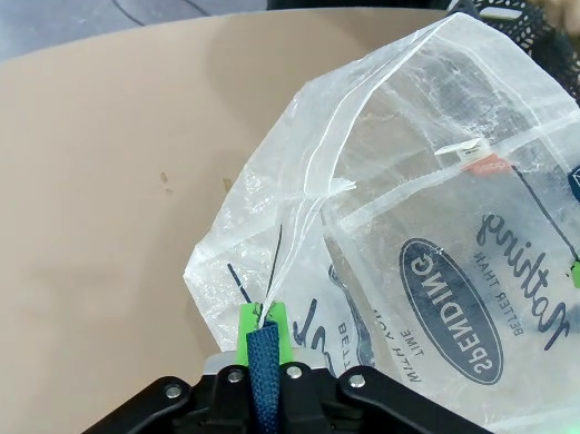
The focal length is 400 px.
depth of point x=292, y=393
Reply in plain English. The camera is separated from point x=292, y=393 by 97 mm.
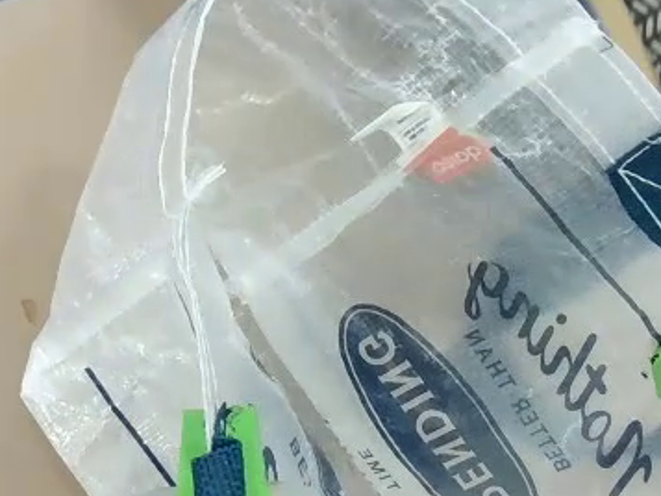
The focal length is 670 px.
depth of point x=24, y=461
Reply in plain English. The camera is separated from point x=24, y=461 by 314 mm.
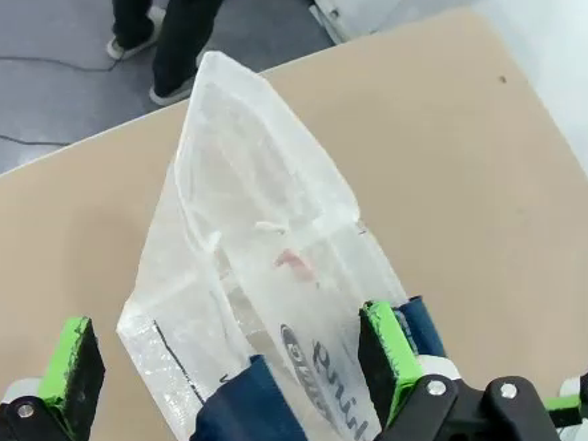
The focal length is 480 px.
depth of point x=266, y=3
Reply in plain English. The camera is separated from point x=266, y=3 by 1915 mm.
